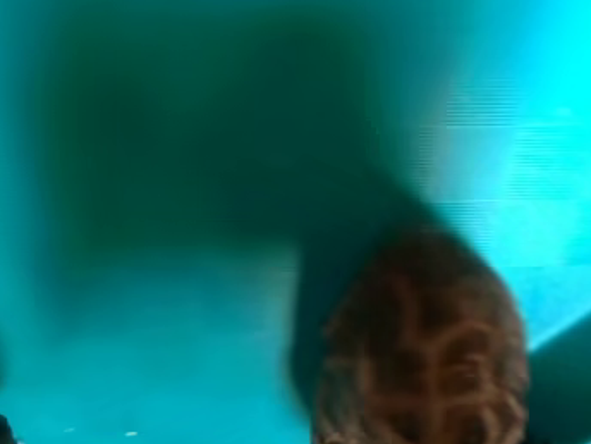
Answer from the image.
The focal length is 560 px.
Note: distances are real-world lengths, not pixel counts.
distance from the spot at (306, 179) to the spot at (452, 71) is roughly 1.1 inches
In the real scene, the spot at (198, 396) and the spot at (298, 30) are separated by 2.8 inches, point to point.
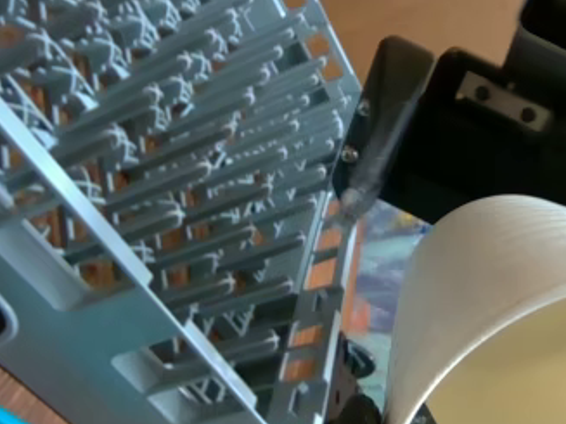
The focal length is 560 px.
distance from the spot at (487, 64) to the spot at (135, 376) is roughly 9.1 inches
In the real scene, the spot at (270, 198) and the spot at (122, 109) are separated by 7.5 inches, point to point.
